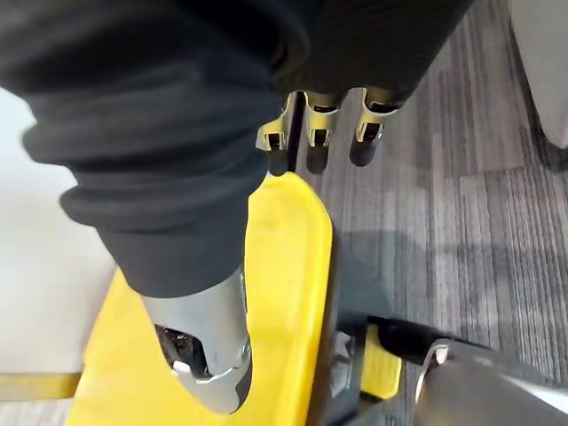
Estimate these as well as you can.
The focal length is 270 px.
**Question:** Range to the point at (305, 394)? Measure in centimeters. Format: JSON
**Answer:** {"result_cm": 19.9}

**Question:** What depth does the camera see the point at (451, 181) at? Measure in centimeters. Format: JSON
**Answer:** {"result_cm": 58.3}

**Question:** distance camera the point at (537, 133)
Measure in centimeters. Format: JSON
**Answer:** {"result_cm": 51.6}

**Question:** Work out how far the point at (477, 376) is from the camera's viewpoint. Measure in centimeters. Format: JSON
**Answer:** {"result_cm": 18.8}

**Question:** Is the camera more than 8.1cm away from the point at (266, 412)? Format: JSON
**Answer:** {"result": true}

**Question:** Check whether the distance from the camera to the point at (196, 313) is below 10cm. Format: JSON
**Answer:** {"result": true}

